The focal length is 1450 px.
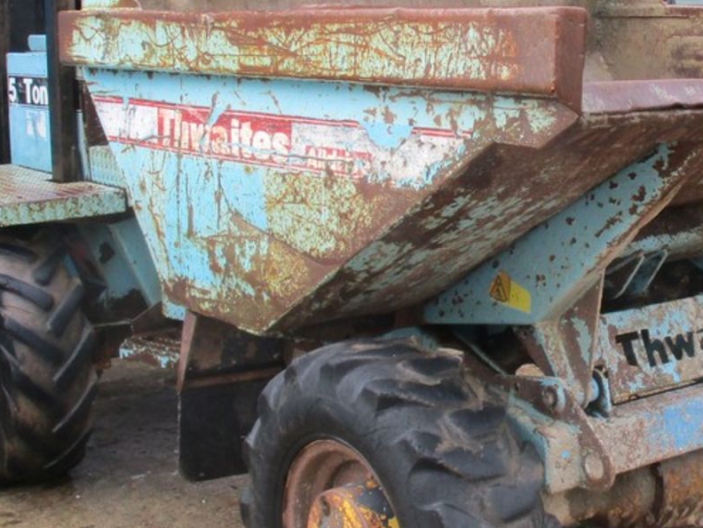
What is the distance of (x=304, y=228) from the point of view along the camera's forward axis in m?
2.97

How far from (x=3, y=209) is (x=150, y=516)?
101cm

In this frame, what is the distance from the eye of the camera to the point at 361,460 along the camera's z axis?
9.81 feet

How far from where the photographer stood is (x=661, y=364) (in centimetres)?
325

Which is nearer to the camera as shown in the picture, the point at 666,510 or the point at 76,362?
the point at 666,510

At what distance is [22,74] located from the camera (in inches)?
190

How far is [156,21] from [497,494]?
1.36 m

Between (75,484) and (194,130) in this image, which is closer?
(194,130)

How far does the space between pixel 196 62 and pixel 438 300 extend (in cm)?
74

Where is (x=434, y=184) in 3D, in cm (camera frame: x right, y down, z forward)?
(15, -14, 255)

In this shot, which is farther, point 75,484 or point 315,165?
point 75,484

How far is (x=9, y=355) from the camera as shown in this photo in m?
4.39

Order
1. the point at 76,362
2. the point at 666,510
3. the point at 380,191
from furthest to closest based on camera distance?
1. the point at 76,362
2. the point at 666,510
3. the point at 380,191

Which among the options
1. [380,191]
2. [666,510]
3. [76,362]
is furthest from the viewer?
[76,362]

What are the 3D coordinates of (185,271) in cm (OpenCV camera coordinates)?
(-39, 2, 349)

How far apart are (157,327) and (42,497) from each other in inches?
25.4

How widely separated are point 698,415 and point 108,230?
2.16 meters

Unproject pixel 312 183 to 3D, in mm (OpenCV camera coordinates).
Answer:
(-77, -161, 2914)

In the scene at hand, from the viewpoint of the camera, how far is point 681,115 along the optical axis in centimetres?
241

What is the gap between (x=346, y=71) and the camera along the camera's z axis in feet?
8.86

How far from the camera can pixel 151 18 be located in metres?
3.38

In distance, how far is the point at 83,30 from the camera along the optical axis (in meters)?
3.70

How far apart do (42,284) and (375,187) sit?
204 centimetres
